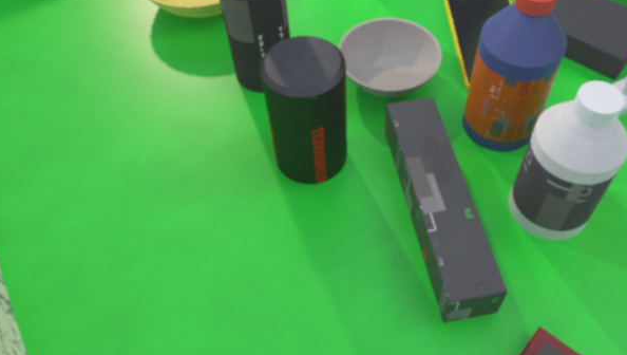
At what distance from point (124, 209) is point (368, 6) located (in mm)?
346

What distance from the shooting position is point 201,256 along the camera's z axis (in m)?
0.508

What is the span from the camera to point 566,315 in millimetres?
460

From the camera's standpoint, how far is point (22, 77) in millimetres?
639

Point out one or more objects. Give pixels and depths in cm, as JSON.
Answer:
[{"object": "box", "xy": [600, 29], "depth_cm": 59.7}, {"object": "bottle", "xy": [570, 163], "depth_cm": 42.0}]

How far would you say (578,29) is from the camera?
598mm

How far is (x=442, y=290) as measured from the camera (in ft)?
1.457

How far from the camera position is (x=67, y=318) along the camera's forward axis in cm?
48.3

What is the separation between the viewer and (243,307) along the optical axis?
1.574 feet

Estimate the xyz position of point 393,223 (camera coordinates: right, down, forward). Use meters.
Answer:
(0.068, 0.039, 0.515)

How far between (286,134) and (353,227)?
0.099m

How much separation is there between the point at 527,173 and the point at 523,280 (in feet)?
0.282

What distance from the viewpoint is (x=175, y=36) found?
66.4 centimetres

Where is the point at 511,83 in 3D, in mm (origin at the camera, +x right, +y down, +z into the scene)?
(160, -75, 481)
